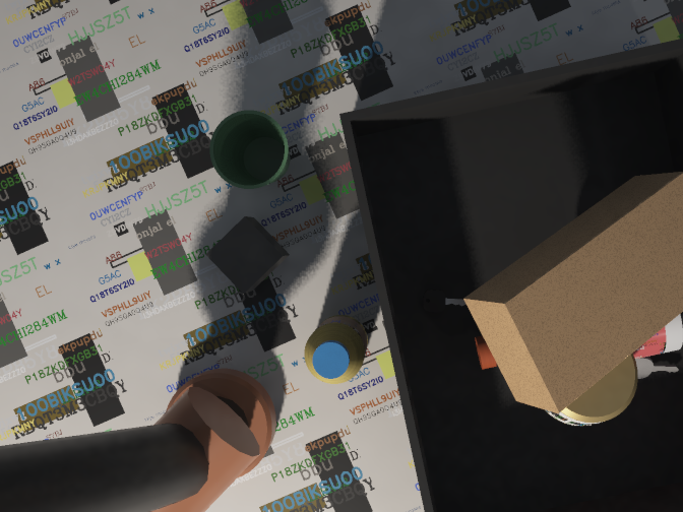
> The box near (x=597, y=290) or the spot at (x=268, y=190): which one is farther away from the camera? Use a full sentence.
Of the box near (x=597, y=290) and the spot at (x=268, y=190), the one sitting further away is the spot at (x=268, y=190).
> Which sits in front relative to the camera, the bottle near (x=336, y=349) or the spot at (x=75, y=165)? Use a full sentence.
Comparing how far the bottle near (x=336, y=349) and the spot at (x=75, y=165) are from the camera, the nearer is the bottle near (x=336, y=349).
> Determine whether the cube near (x=247, y=254) is positioned at a distance of less than 120 cm from the camera.
yes
